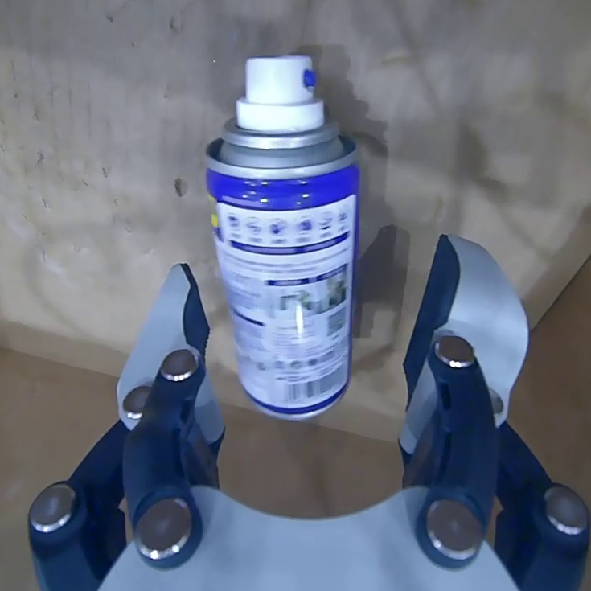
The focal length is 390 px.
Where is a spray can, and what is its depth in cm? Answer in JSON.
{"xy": [284, 176], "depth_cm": 9.3}
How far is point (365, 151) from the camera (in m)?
0.133
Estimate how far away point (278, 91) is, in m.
0.093
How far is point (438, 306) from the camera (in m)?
0.100
